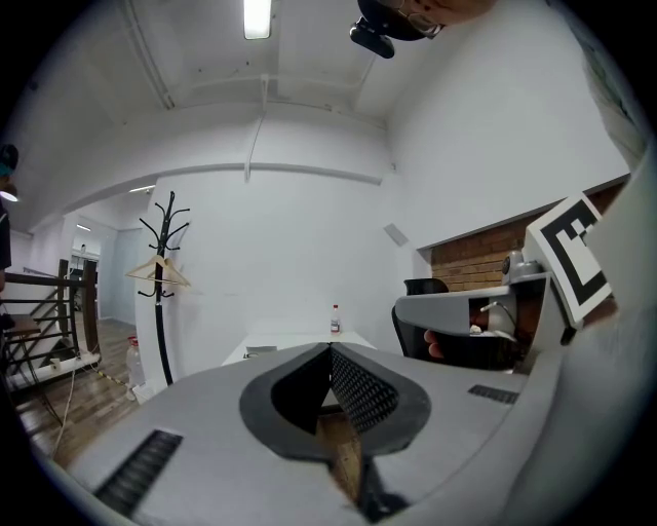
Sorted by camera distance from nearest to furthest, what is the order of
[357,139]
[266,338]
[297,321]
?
1. [266,338]
2. [297,321]
3. [357,139]

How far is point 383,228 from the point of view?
1.387 m

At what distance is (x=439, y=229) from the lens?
100.5 cm

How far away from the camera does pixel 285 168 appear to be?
1.280 meters

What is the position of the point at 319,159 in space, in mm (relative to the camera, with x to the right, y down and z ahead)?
(-90, -962, 1306)

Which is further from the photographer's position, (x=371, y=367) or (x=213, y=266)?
(x=213, y=266)

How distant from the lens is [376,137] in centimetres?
151.5

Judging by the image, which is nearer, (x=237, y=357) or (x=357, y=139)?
(x=237, y=357)

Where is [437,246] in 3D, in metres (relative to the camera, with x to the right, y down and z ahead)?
(0.930, -0.134, 1.169)

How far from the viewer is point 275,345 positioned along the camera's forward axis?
2.856 feet

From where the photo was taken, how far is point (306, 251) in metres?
1.212

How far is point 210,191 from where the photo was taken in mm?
1123

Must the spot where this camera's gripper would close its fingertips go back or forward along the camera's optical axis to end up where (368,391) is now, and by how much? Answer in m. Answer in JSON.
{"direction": "back", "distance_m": 0.046}

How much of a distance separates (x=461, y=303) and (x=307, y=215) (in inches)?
50.07

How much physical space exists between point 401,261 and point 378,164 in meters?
1.033

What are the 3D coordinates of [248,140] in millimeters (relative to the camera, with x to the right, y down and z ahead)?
(-799, -1209, 1205)

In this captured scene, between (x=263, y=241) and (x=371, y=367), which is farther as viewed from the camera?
(x=263, y=241)

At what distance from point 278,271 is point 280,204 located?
560mm

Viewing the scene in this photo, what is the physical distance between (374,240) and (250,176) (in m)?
1.264

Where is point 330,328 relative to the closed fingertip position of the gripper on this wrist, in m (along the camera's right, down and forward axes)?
(-0.003, 0.466, 1.041)

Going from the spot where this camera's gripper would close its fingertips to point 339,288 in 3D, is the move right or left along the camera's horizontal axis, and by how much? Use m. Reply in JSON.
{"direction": "right", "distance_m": 0.071}

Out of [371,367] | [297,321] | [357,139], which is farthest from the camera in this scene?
[357,139]

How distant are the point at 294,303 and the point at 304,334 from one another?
24.9cm

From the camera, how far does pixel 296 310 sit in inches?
44.34

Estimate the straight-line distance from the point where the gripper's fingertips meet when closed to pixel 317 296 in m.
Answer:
1.091

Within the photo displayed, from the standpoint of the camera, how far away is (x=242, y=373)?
60 mm

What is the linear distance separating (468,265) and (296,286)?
1280 millimetres
